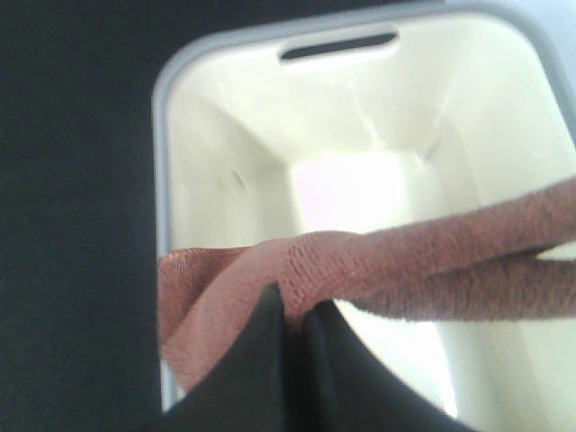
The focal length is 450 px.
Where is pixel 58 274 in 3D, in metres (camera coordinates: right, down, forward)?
(-0.234, 0.075, 0.461)

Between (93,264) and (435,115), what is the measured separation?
1.196 ft

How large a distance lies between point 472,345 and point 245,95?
297 millimetres

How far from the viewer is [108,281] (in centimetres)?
45.6

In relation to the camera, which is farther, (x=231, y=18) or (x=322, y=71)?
(x=231, y=18)

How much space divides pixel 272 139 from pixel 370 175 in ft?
0.368

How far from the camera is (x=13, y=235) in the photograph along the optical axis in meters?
0.477

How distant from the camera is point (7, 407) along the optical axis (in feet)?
1.393

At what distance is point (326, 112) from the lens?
390mm

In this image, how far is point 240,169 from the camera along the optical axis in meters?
0.457

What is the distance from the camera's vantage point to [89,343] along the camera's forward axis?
0.438 meters

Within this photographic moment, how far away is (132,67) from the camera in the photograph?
53.0 centimetres

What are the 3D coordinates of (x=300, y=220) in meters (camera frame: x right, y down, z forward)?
(0.012, 0.020, 0.460)

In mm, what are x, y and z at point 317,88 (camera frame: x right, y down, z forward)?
(23, -88, 354)

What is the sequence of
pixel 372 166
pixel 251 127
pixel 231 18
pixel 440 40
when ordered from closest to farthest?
pixel 440 40
pixel 251 127
pixel 372 166
pixel 231 18

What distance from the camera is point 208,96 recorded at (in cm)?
33.3

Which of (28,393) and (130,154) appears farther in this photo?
(130,154)

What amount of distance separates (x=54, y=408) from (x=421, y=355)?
1.122ft

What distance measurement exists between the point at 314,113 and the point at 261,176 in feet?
0.360

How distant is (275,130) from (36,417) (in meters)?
0.345

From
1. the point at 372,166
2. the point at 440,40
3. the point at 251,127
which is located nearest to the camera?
the point at 440,40

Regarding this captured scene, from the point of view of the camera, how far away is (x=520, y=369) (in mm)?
382
